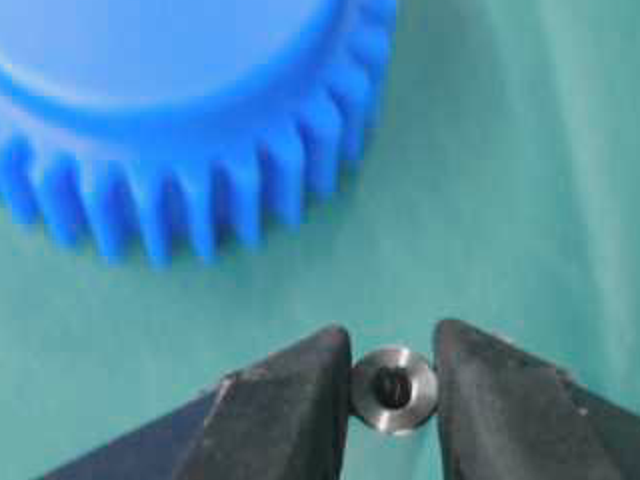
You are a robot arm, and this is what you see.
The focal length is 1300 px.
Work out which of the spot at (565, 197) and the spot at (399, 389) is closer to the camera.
spot at (399, 389)
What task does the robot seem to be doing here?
It seems to be gripping or lining up with a small shiny metal piece, perhaps as part of an assembly job.
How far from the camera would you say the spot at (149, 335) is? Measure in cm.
22.3
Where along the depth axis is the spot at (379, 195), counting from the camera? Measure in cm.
23.7
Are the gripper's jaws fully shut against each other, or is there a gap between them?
There is a gap between the jaws, so they are partly open rather than fully shut.
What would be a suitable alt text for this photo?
A blue toothed wheel and a small round metallic piece between two dark gripper fingers, seen over a green surface.
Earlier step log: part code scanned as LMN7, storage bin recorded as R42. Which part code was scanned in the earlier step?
The part code scanned was LMN7.
